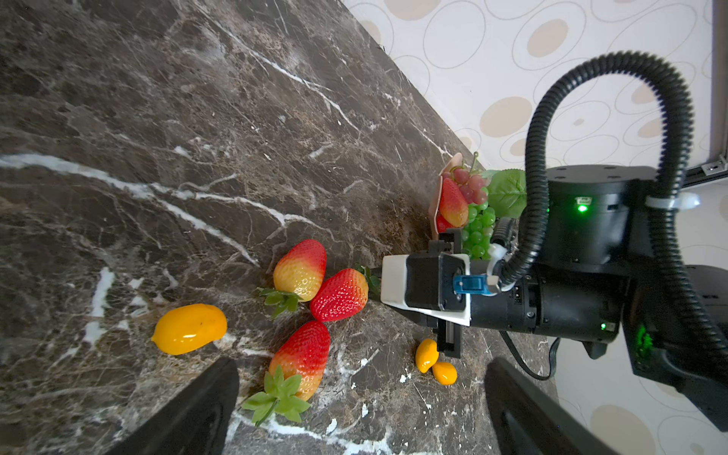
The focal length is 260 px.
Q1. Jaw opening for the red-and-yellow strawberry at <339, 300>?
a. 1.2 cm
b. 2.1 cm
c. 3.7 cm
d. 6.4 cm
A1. c

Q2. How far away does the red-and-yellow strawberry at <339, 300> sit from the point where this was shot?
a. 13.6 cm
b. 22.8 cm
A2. b

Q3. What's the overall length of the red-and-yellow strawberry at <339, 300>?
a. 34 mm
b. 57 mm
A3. b

